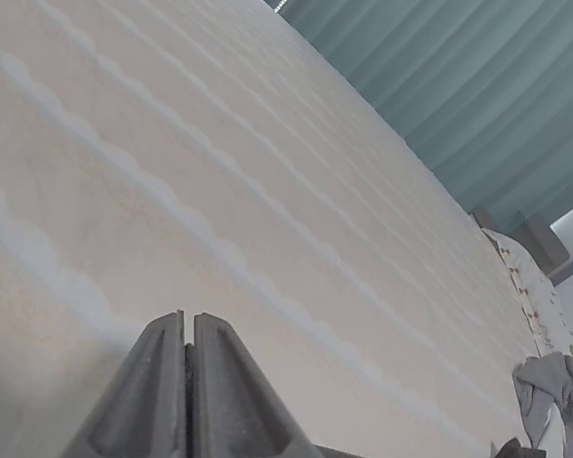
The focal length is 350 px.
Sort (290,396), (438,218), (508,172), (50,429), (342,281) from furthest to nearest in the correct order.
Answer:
(508,172), (438,218), (342,281), (290,396), (50,429)

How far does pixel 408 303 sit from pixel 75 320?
0.34 m

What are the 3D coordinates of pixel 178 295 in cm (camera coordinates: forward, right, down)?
(16.5, -5.0, 3.3)

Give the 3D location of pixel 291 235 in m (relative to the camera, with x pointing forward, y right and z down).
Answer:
(0.277, 0.004, 0.005)

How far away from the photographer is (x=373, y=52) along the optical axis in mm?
1349

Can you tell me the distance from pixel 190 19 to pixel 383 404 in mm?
457

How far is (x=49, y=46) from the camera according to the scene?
0.17m

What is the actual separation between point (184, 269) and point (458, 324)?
0.44m

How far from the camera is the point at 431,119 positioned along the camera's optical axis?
1.50 metres

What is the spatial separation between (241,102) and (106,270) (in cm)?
25.7

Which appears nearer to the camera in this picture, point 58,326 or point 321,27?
point 58,326

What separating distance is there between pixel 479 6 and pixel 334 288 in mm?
1494

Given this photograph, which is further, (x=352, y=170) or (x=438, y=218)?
(x=438, y=218)

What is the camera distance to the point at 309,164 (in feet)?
1.27

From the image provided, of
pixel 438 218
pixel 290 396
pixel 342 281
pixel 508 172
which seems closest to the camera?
pixel 290 396

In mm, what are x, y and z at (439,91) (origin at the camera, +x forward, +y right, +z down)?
(1423, 677, -544)

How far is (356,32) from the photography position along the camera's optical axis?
4.296 ft

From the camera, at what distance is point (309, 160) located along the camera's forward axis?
1.299ft

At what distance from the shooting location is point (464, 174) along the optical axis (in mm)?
1643

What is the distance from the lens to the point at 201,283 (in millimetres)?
181

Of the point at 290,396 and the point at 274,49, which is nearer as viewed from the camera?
the point at 290,396

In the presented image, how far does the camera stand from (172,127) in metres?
0.23

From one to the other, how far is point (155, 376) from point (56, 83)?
179mm
